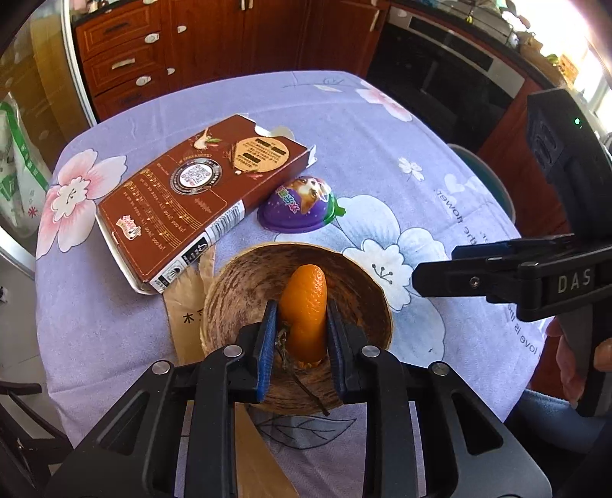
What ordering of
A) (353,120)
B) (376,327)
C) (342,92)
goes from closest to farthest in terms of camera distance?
1. (376,327)
2. (353,120)
3. (342,92)

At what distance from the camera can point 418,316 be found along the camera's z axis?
0.547 feet

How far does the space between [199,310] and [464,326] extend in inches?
8.70

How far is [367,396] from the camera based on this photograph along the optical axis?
0.214ft

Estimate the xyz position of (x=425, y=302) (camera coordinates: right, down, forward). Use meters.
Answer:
(0.107, 0.045, 0.174)

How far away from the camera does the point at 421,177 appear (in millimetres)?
252

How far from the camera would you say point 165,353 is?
12.8 cm

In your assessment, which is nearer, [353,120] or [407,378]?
[407,378]

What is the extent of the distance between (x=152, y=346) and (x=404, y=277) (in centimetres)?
20.1

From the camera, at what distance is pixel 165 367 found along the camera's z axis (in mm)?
65

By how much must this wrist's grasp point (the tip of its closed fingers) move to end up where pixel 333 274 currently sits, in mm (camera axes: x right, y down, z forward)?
(23, -18, 23)

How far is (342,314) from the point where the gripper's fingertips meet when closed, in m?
0.032

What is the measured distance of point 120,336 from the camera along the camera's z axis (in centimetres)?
12.5

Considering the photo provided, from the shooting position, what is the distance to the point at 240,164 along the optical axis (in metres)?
0.182

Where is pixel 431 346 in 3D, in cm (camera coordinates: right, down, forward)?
(10.6, 7.8, 15.5)

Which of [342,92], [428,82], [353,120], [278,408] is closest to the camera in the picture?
[278,408]

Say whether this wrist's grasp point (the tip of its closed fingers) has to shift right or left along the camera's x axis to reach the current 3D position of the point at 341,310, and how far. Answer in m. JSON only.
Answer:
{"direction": "right", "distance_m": 0.028}

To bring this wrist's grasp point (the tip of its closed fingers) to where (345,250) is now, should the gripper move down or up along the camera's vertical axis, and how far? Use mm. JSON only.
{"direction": "up", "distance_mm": 34}

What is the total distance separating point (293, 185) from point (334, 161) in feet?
0.270

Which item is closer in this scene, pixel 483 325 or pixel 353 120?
pixel 483 325

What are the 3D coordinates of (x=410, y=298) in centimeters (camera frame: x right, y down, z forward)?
(9.1, 4.0, 17.3)

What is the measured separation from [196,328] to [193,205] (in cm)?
8.7

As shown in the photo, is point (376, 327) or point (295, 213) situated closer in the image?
point (376, 327)

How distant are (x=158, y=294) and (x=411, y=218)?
0.233 meters

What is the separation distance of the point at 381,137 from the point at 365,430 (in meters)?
0.323

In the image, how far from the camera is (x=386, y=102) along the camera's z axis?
13.82 inches

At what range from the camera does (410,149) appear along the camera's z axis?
0.279m
